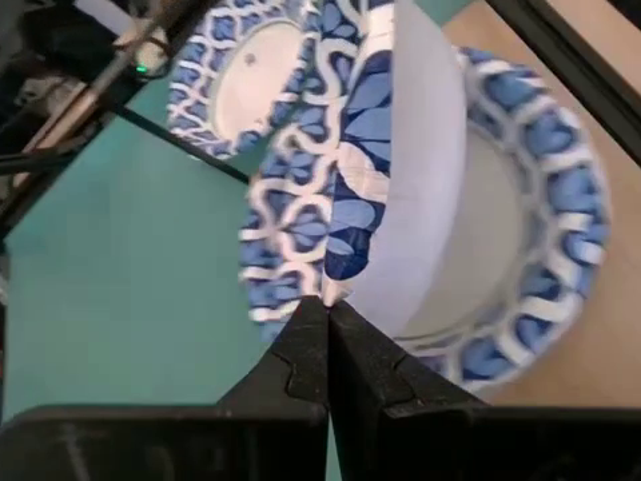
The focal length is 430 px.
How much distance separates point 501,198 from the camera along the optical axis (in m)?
0.240

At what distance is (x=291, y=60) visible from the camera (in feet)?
1.403

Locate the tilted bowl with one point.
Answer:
[367,174]

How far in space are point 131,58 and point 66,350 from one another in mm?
386

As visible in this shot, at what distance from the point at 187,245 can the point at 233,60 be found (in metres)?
0.211

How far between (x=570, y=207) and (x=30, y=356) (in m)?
0.655

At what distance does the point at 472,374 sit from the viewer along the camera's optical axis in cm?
18.8

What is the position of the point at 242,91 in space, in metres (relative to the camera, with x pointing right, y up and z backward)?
(-0.086, 0.162, -0.465)

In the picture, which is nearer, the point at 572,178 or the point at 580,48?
the point at 572,178

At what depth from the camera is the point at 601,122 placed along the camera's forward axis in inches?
9.29

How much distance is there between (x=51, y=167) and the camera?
600mm

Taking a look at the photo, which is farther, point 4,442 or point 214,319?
point 214,319

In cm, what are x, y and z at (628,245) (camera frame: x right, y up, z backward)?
(14.1, -0.2, -21.0)

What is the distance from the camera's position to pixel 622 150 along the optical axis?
0.727 ft

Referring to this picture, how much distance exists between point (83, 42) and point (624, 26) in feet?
1.670

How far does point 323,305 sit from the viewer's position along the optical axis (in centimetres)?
10.0

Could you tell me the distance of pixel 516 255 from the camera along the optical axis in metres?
0.226

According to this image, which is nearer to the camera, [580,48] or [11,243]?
[580,48]
